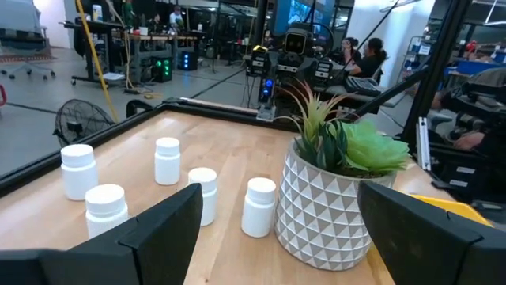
To push the bottle seen at (80, 171) closer to the potted plant, which way in the camera image should the gripper shove it, right or left? Right
If a sideways scanning beam hits the potted plant after the bottle seen at (80, 171), is it travelling toward the right or left? Right
